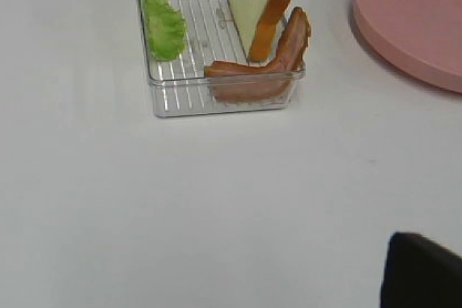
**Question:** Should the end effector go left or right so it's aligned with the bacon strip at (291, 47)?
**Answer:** Right.

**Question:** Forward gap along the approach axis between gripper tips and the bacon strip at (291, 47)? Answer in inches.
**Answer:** Approximately 14.2 inches.

